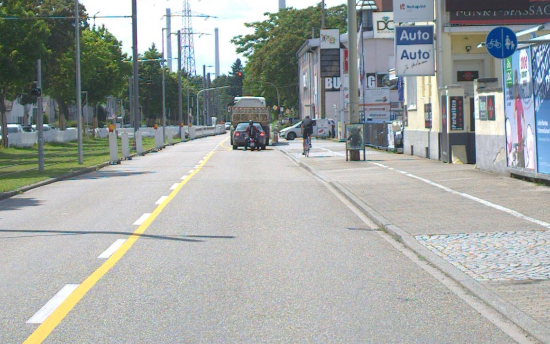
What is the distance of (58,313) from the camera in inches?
498

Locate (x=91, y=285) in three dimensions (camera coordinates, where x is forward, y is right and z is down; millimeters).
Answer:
(14737, -1659, 1019)

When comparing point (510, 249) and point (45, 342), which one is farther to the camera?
point (510, 249)

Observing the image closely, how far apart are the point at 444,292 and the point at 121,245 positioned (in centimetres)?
560

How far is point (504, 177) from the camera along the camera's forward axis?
3354 centimetres

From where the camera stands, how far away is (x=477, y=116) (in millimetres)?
48112

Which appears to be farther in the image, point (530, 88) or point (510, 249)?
point (530, 88)

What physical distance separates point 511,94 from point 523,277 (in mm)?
23250

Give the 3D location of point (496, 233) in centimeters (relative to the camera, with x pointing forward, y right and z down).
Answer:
(2066, 282, 78)

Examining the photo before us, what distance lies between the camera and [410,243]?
66.0 feet

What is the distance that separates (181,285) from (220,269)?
156 cm

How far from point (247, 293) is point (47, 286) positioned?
191 cm

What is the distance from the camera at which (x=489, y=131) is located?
42254mm

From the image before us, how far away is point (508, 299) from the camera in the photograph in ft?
45.6

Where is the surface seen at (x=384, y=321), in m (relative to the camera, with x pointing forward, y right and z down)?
(12.50, 0.84, 1.14)

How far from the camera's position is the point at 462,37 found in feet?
167

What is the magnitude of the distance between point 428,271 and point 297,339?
5285 millimetres

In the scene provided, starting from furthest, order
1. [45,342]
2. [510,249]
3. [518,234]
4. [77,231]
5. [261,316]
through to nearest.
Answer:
[77,231]
[518,234]
[510,249]
[261,316]
[45,342]

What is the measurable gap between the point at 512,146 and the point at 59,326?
28.0m

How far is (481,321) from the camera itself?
12.5 m

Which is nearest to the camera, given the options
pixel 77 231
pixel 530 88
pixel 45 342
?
pixel 45 342

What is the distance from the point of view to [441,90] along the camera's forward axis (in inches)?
2136

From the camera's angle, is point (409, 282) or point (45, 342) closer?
point (45, 342)
